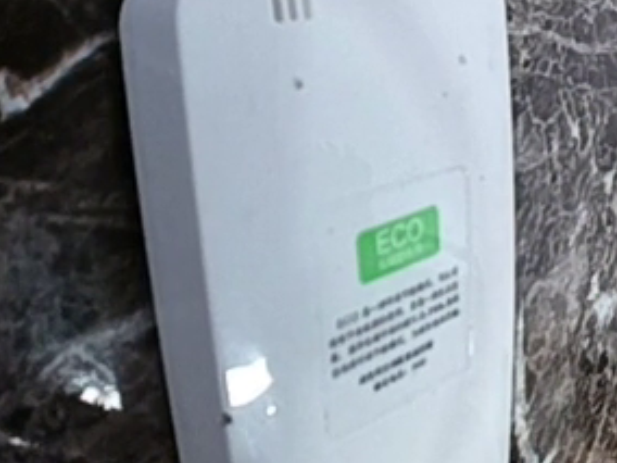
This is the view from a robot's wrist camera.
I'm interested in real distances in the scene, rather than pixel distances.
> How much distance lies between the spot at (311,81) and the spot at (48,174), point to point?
3.2 cm
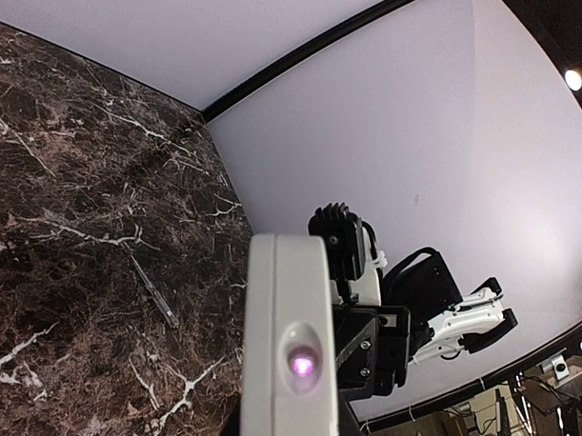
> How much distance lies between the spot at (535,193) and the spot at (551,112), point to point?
22.2 cm
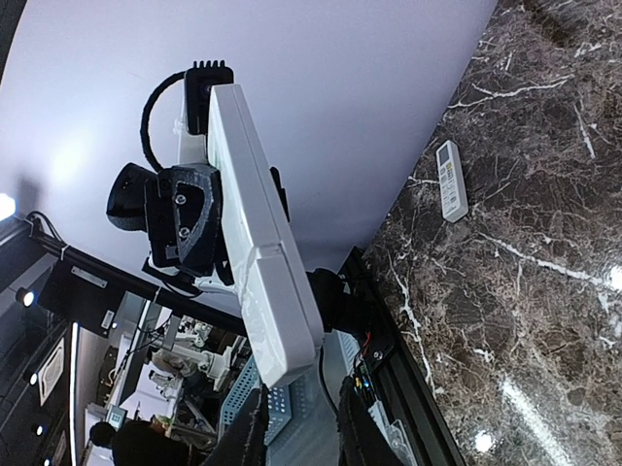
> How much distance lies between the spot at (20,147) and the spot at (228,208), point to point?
76.0 cm
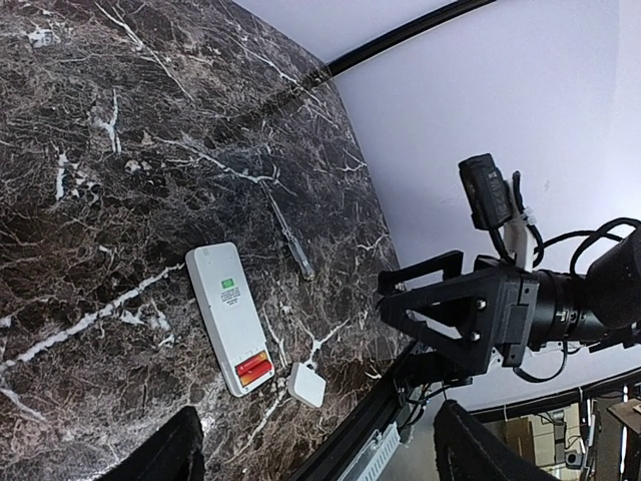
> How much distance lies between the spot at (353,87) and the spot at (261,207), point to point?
64.0 cm
